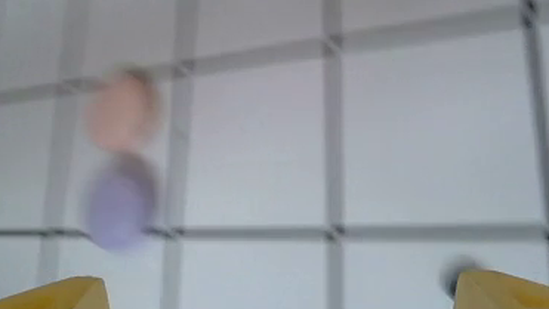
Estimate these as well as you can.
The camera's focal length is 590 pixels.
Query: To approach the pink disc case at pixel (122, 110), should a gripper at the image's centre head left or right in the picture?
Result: Left.
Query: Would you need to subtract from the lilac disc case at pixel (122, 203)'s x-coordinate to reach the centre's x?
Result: No.
